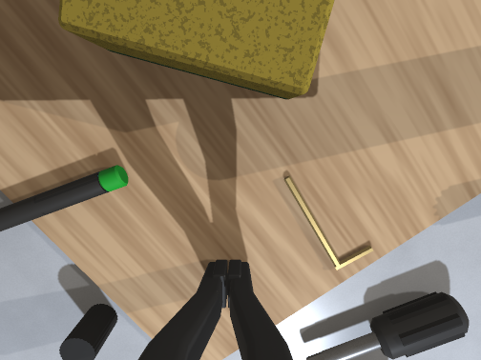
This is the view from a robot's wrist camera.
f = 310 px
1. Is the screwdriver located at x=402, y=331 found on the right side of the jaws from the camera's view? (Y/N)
Y
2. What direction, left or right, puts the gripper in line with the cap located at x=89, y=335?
Left
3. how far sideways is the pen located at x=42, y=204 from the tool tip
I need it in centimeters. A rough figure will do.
Left by 9 centimeters
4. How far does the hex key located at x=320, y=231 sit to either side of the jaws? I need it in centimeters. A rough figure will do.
Right by 5 centimeters
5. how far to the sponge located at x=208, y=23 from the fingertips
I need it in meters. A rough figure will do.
0.12 meters
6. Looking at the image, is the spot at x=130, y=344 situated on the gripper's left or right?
Left
